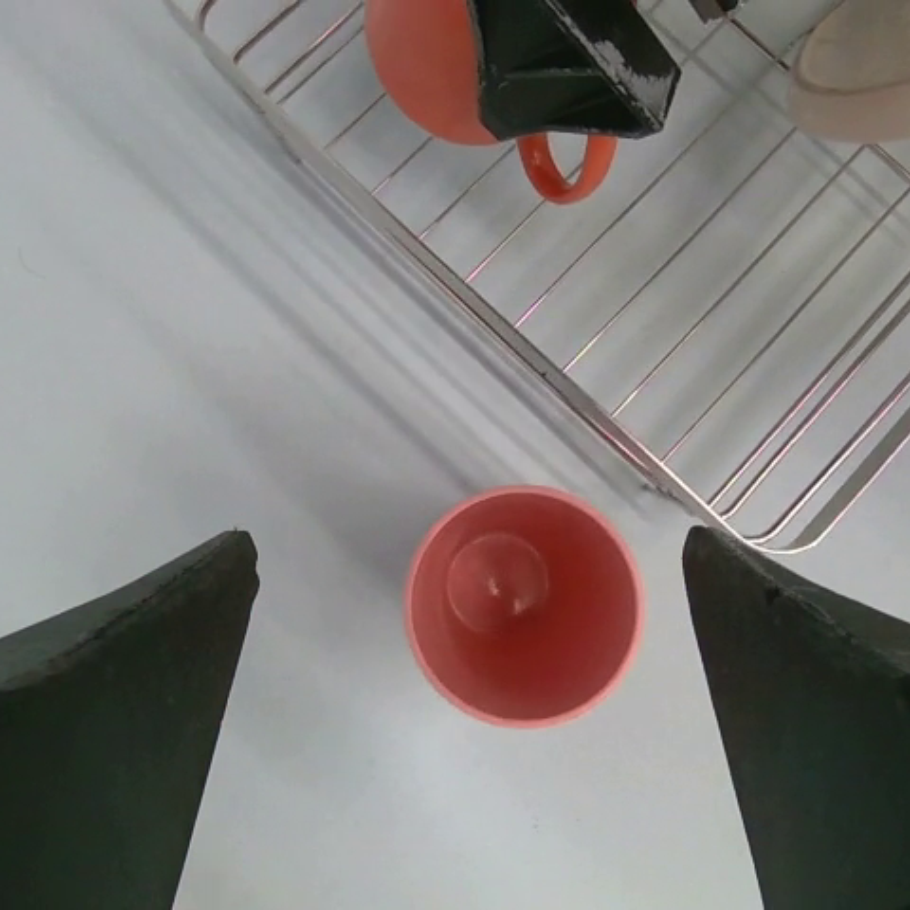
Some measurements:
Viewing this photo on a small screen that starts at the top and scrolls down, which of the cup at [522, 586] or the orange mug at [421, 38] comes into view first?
the orange mug
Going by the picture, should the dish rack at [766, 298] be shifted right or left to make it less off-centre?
left
